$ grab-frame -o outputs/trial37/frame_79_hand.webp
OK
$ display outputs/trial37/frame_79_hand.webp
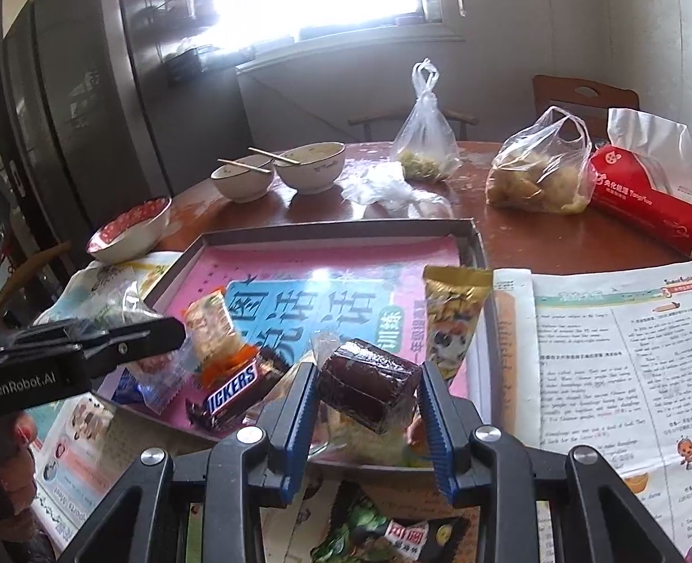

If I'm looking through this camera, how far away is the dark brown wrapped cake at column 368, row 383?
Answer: About 10.2 cm.
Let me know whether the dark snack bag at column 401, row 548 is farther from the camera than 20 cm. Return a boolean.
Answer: False
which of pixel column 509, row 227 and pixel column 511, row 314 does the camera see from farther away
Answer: Farther: pixel column 509, row 227
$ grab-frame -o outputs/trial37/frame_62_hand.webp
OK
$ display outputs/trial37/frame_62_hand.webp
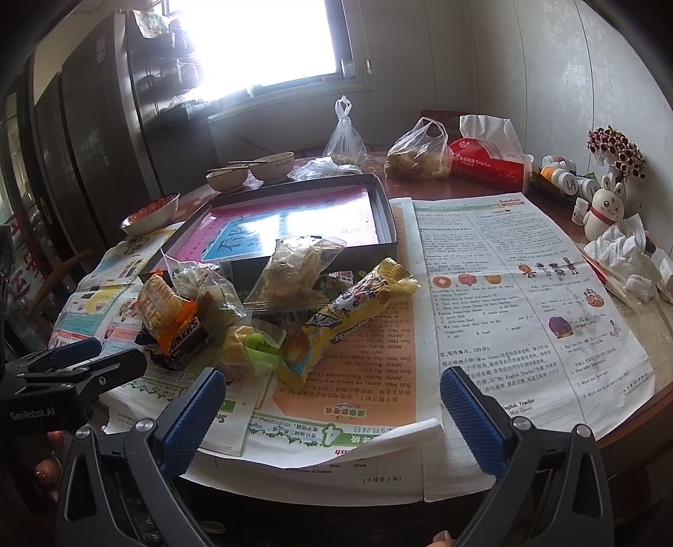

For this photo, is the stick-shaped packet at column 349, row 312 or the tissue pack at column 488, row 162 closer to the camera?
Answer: It's the stick-shaped packet.
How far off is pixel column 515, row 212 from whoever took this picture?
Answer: Maybe 30.4 cm.
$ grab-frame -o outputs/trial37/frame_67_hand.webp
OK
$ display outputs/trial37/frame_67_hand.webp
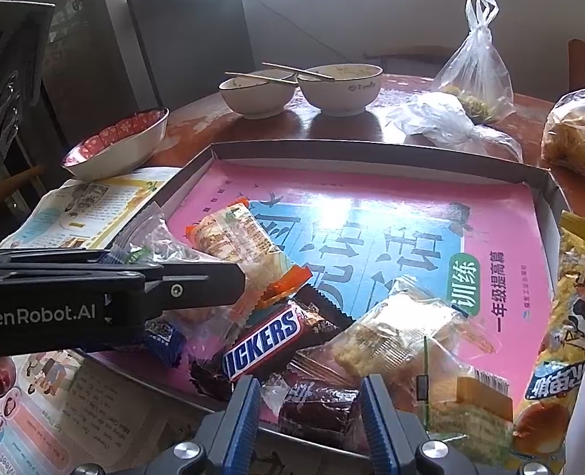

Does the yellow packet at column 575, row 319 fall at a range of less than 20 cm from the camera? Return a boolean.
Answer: True
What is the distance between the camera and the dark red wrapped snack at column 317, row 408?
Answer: That's 11.5 cm.
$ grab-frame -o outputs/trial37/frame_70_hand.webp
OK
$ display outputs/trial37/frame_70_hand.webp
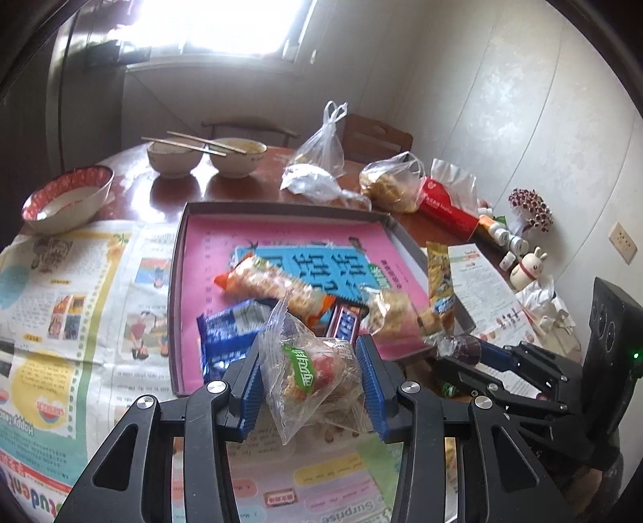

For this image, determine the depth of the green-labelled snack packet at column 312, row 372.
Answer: 10.0 cm or so.
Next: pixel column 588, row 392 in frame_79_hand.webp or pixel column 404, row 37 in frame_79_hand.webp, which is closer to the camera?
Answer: That's pixel column 588, row 392 in frame_79_hand.webp.
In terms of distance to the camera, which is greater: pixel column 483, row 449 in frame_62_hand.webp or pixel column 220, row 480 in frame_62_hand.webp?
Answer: Pixel column 220, row 480 in frame_62_hand.webp is the farther one.
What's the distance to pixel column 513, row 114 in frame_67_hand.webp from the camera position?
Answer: It's roughly 42.0 cm from the lens.
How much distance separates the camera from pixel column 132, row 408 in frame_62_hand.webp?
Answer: I'd estimate 15.5 cm.
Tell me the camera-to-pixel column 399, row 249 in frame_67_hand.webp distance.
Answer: It's roughly 21.0 cm from the lens.
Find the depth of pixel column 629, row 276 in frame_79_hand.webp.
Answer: Estimated at 23.4 cm.
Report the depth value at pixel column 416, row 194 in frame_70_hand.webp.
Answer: Roughly 49.7 cm from the viewpoint.
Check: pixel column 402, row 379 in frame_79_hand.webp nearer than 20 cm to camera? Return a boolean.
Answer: True
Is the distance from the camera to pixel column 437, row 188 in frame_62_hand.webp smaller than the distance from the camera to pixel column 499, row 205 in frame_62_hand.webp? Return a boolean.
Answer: False
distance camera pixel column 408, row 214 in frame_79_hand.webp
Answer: 34.5 cm from the camera.
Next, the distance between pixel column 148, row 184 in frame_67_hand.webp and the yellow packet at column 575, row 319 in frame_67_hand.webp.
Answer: Estimated: 40.6 cm.
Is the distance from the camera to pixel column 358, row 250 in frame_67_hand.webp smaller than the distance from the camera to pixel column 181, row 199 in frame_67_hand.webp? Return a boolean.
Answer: True
